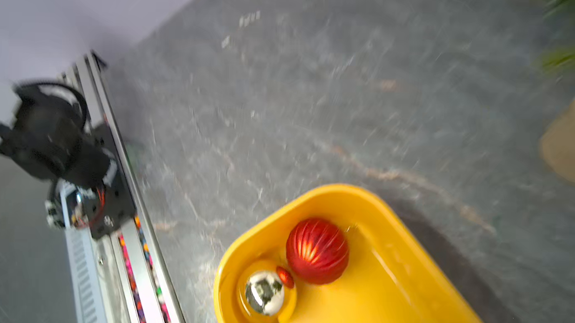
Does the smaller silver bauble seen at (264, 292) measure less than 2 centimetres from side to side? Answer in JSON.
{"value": false}
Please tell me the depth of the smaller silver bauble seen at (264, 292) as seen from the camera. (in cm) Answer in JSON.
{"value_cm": 24.9}
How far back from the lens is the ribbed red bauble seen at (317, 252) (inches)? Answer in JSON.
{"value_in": 9.5}
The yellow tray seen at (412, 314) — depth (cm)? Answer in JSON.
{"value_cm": 24.7}
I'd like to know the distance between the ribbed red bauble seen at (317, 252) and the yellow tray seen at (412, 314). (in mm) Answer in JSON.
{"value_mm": 99}
